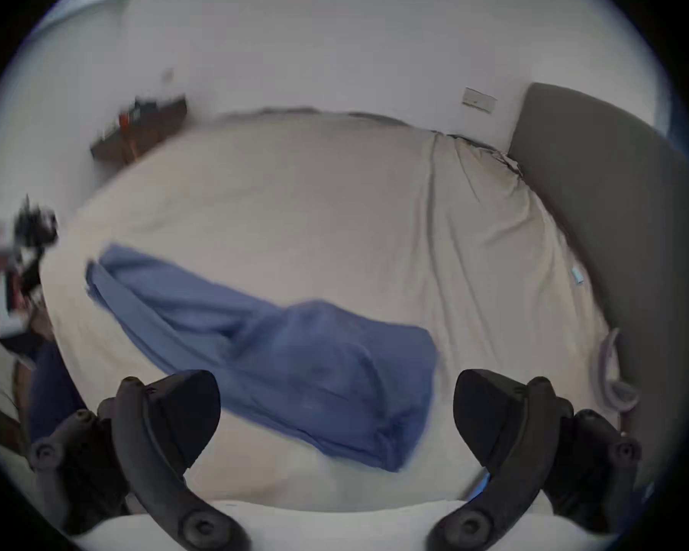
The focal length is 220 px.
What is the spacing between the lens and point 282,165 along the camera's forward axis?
0.569 m

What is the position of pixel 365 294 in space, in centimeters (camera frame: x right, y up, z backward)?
(3.0, -2.8, -31.5)

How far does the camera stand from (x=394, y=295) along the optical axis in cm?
31.6

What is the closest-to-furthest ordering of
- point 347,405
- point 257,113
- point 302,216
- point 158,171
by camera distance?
point 347,405 → point 302,216 → point 158,171 → point 257,113

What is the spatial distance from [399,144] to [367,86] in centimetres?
54.1

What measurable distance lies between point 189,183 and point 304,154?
380 mm

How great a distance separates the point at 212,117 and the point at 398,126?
4.416 ft

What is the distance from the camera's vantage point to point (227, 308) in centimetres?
26.1

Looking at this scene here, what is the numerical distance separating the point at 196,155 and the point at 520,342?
1168 mm

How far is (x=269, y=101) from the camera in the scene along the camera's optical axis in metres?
1.025

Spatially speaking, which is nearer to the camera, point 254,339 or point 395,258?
point 254,339

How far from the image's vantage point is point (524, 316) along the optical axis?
29.6 cm

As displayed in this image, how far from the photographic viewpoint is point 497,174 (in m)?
0.679

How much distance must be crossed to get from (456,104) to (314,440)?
1.407 metres

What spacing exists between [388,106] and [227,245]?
1.148 metres

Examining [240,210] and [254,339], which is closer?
[254,339]

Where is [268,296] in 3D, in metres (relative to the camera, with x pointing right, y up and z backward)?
(-0.111, -0.031, -0.304)

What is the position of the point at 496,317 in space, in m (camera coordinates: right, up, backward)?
(0.249, -0.069, -0.297)

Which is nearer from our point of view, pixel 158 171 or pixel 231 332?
pixel 231 332

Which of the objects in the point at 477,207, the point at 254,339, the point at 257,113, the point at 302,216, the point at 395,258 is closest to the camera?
the point at 254,339

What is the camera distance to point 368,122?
0.934 metres

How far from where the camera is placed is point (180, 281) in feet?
0.960

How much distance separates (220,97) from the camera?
3.303ft
